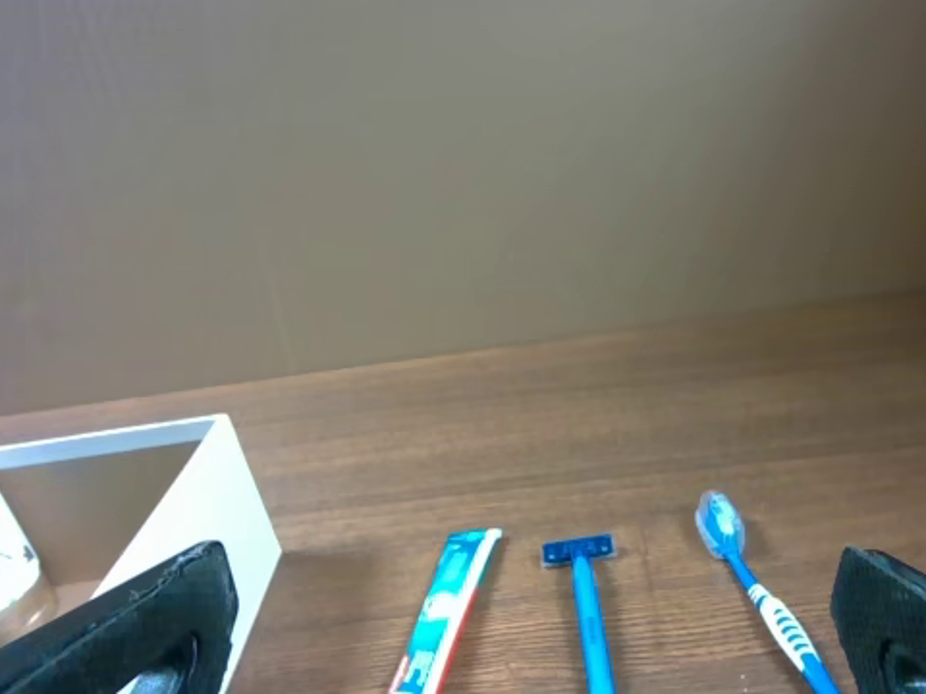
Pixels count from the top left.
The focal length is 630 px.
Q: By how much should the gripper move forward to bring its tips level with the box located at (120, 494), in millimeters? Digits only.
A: 218
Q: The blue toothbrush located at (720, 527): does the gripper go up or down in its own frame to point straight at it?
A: down
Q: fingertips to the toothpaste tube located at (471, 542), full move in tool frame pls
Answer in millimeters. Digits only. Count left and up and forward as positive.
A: +46, -183, +209
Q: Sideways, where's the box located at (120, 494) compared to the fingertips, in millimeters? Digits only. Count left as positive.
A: +251
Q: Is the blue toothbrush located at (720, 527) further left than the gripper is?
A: Nope
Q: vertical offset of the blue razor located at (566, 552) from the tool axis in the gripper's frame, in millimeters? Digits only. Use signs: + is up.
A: -181
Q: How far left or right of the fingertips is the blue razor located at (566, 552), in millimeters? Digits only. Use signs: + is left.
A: -8
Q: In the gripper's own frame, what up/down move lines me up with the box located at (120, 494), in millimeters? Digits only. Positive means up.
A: -157
